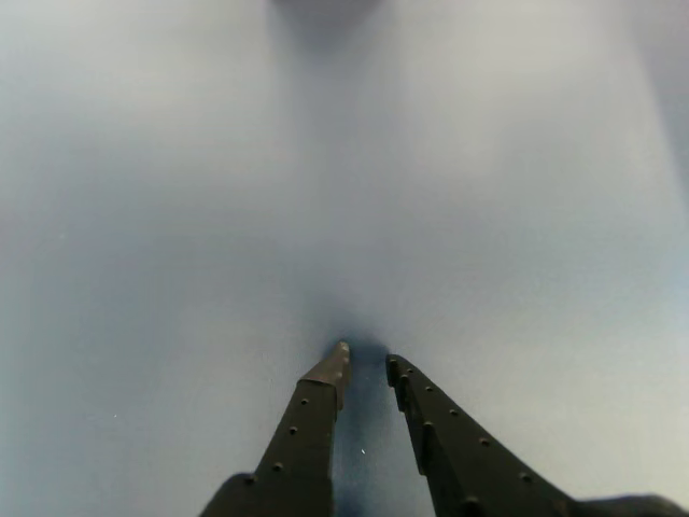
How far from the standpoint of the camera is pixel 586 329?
123 mm

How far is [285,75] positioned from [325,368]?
0.449 ft

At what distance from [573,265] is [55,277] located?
0.820 feet

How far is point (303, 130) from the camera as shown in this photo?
0.422ft

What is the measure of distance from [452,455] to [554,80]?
16.8 cm

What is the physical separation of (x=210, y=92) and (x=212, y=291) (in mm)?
98

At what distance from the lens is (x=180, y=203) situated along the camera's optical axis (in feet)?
0.422

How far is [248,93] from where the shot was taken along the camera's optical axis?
13.0 cm

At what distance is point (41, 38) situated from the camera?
0.132 m

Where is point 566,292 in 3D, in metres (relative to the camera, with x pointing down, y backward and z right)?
(0.016, -0.124, 0.108)

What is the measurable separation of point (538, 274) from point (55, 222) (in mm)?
236

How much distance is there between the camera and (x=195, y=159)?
129mm

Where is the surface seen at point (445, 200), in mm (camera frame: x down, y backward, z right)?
(-27, -126, 52)

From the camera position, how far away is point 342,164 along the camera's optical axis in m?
0.128

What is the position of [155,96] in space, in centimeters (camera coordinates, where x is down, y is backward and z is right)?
(-8.0, -13.0, -9.0)

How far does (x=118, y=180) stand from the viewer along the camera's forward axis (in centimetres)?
12.9

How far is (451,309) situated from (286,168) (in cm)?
10.4

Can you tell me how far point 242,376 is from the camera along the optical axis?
126 millimetres
